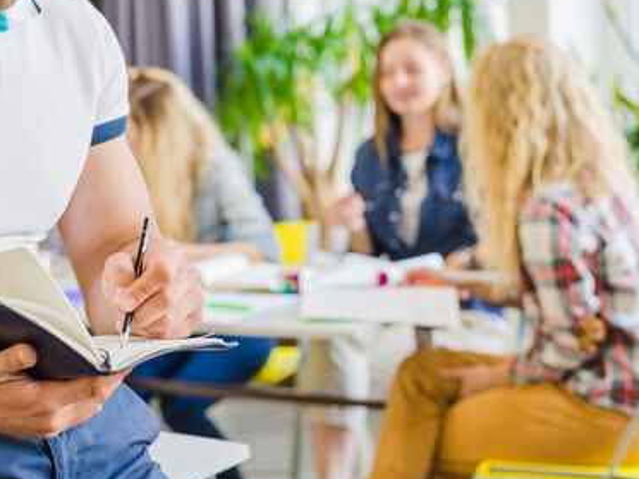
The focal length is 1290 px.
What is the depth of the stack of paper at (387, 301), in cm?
290.6
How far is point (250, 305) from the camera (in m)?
3.053
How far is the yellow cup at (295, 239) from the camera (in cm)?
427.3
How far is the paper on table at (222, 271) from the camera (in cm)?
331.6
